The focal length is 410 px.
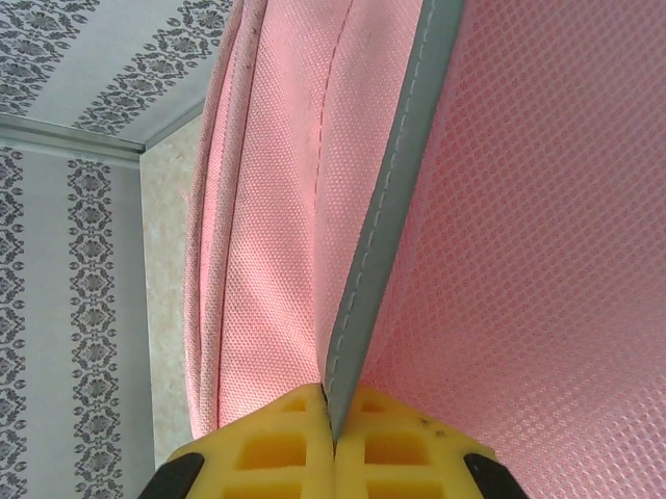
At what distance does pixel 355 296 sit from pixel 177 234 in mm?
617

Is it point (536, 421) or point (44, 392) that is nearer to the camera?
point (536, 421)

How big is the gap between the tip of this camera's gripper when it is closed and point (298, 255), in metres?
0.05

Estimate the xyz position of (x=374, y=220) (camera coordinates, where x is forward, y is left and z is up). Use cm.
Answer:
(8.1, -0.8, 0.7)

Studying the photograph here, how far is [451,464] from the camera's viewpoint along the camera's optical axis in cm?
6.0

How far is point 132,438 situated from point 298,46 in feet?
2.58

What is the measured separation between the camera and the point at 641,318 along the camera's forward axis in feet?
0.35

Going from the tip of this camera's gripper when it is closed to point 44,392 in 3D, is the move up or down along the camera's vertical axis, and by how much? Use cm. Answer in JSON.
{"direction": "down", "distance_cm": 18.1}

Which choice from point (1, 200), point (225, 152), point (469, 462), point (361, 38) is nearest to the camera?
point (469, 462)

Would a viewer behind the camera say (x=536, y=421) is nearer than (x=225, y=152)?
Yes

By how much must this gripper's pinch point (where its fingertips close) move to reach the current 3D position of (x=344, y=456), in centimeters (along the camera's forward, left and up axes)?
(-3.1, -0.1, 0.4)

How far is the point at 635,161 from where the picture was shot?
109 mm

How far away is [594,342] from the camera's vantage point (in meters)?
0.11

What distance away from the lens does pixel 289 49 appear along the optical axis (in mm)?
124

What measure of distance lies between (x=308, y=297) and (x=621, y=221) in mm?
88

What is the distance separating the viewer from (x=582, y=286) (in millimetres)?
112

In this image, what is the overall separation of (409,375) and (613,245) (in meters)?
0.07

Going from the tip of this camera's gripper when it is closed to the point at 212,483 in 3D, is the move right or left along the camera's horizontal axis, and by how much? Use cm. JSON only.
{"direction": "left", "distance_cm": 1.7}

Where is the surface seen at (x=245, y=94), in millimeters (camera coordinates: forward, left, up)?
(132, 28, 52)

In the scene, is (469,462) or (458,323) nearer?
(469,462)

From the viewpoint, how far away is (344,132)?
0.352 ft

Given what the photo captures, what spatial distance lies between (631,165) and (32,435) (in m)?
0.80

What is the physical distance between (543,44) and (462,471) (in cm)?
11.0

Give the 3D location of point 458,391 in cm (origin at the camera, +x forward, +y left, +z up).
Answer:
(11.5, -3.5, -3.9)

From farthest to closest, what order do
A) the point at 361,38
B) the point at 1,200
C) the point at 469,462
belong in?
1. the point at 1,200
2. the point at 361,38
3. the point at 469,462

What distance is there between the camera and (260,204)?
0.418 ft

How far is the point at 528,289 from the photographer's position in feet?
0.37
